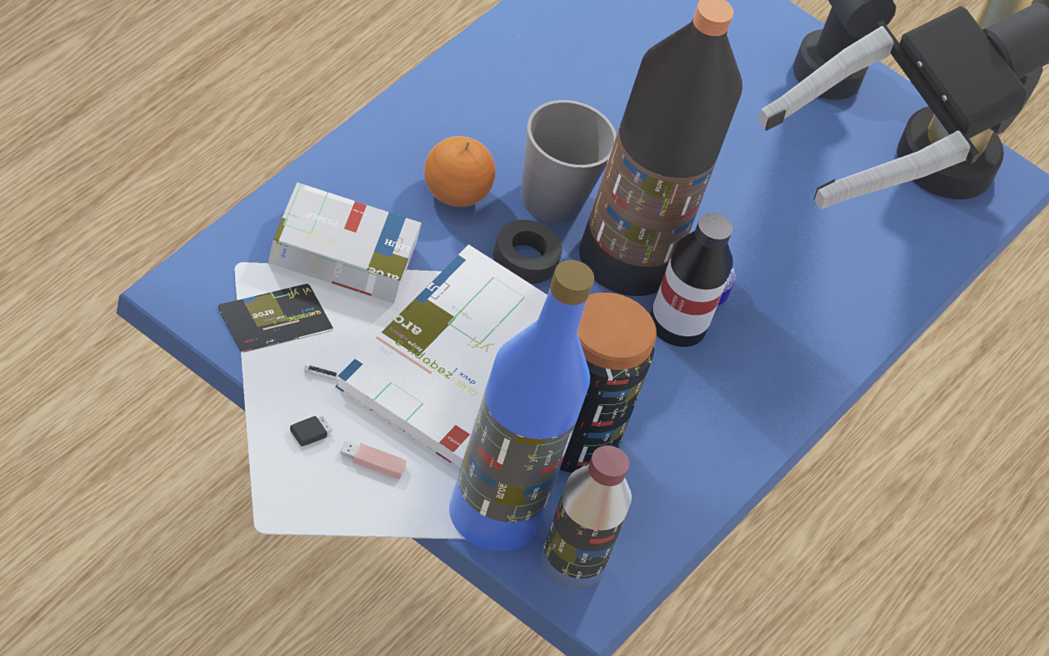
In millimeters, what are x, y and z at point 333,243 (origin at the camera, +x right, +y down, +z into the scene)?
(-163, -73, 2559)

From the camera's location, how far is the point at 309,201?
8.479 ft

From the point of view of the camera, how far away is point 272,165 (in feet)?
12.11

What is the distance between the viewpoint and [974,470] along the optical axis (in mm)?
3609

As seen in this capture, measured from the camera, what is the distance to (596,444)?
2.46 m

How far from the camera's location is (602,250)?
2.61m

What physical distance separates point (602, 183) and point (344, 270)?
237 mm

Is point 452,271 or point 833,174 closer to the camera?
point 452,271

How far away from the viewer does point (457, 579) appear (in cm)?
334.4

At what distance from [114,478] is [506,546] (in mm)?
1015

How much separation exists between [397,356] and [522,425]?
0.794 ft

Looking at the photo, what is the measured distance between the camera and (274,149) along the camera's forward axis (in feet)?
12.16

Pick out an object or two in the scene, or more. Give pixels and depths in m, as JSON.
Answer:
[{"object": "box", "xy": [344, 243], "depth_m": 2.562}, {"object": "bolt", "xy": [319, 369], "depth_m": 2.500}]

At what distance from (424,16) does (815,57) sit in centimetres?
116.5

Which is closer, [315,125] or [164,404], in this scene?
[164,404]

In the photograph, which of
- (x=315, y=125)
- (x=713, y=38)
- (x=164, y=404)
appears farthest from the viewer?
(x=315, y=125)

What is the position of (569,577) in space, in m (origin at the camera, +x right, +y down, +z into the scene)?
(0.036, 0.201, 2.407)

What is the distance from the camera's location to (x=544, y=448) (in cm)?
232.6
